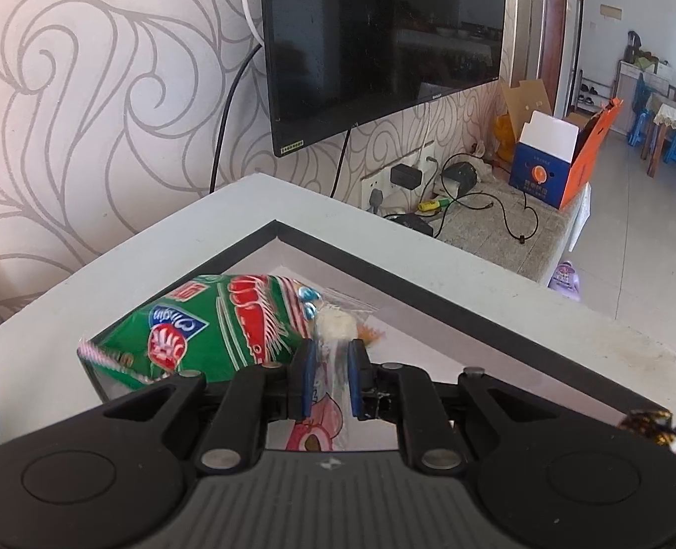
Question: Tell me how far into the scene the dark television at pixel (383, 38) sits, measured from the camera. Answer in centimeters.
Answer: Approximately 53.5 cm.

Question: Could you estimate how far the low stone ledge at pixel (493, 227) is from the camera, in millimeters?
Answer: Approximately 989 mm.

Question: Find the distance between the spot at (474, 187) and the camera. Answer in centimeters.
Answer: Approximately 115.6 cm.

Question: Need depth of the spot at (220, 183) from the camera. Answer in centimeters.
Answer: Approximately 53.3 cm.

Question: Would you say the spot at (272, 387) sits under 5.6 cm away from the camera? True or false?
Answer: False.

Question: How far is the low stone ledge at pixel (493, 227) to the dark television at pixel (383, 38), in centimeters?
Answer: Approximately 64.0 cm.

